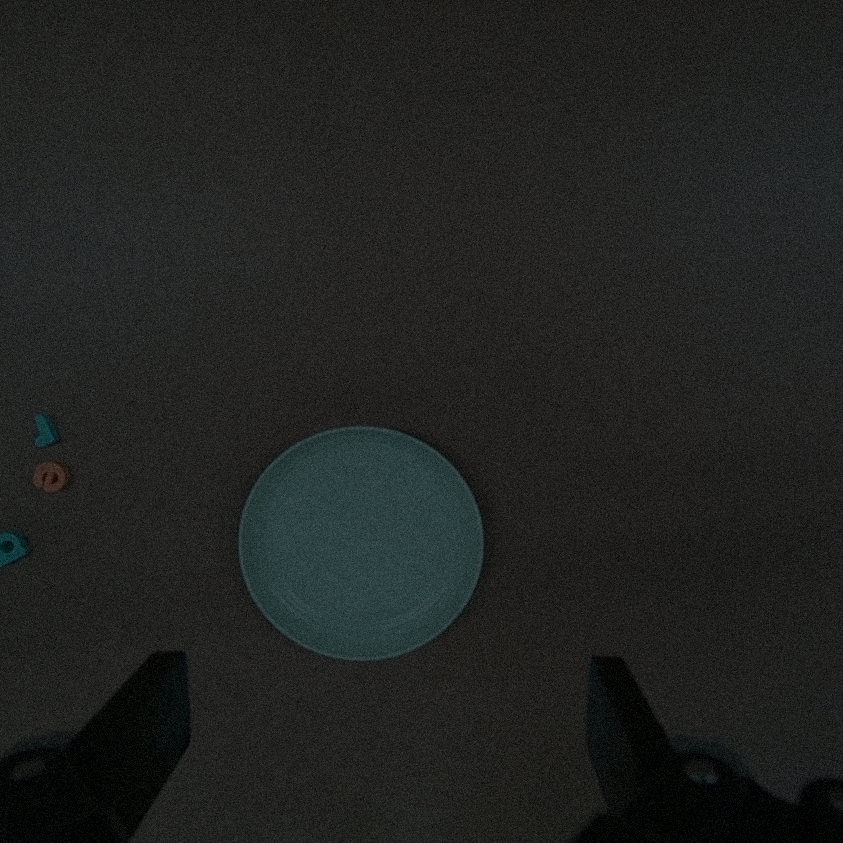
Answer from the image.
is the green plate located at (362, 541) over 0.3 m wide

No.

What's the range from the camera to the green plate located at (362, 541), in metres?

~0.572 m.

